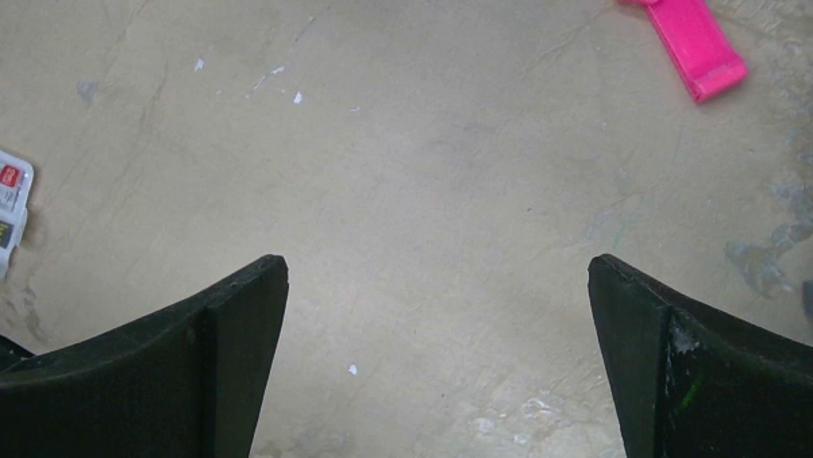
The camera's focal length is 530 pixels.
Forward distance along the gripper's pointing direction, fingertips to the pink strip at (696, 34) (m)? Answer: 0.152
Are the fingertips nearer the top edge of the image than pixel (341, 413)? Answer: yes
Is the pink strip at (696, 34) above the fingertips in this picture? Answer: yes
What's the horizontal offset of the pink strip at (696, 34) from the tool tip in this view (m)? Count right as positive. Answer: 0.129
